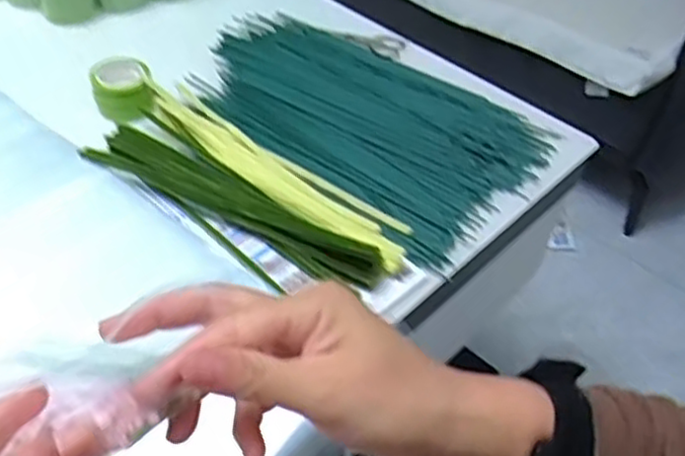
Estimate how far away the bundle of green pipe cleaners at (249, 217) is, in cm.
64.8
